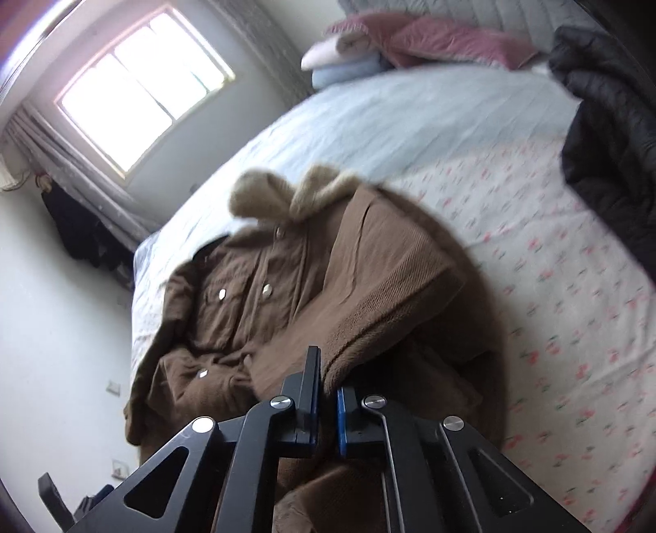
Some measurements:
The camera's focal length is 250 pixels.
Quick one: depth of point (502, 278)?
219 millimeters
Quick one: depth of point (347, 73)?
1027 millimeters
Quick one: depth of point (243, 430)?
63 millimeters
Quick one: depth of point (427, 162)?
339 millimeters
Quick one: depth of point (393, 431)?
64 millimeters
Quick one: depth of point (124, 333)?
1329 millimeters
